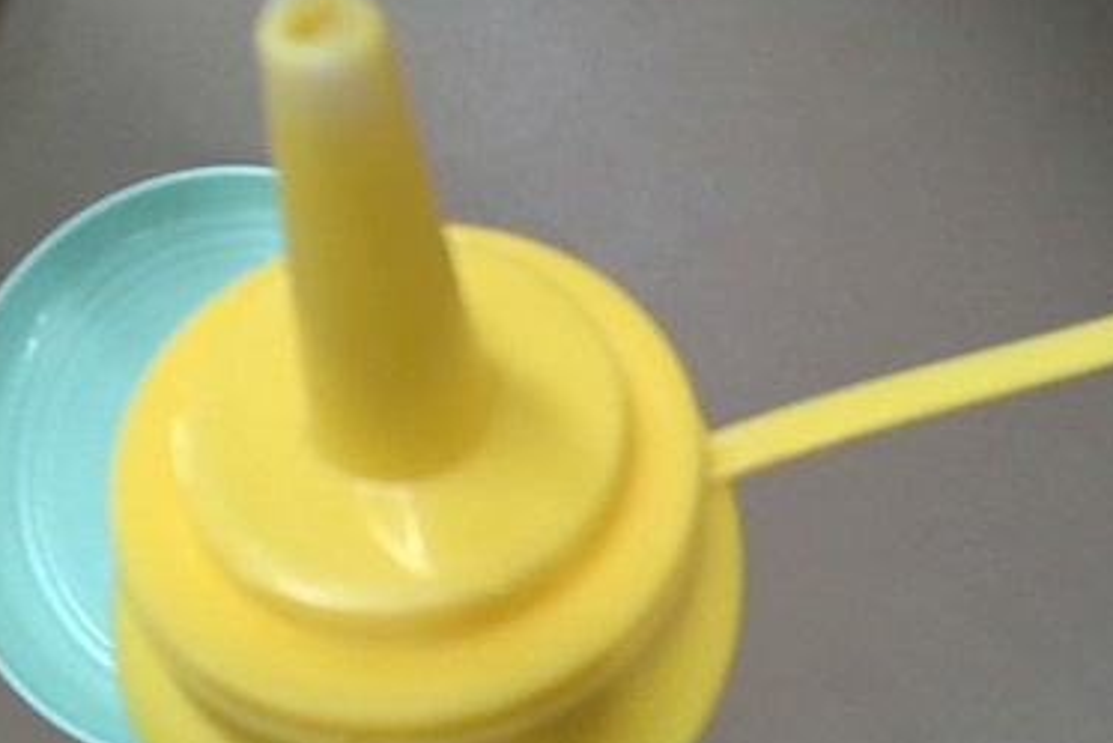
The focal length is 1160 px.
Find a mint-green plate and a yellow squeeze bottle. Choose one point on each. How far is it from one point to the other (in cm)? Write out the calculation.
Mint-green plate: at (58, 353), depth ≈ 40.2 cm
Yellow squeeze bottle: at (428, 553), depth ≈ 7.4 cm
Difference in the image plane ≈ 17.0 cm
Depth difference = 40.2 − 7.4 = 32.8 cm
Straight-line distance = √(difference in the image plane² + depth difference²) = √(17.0² + 32.8²) = 36.9 cm
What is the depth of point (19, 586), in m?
0.390
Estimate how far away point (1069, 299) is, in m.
0.379
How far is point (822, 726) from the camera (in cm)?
37.0
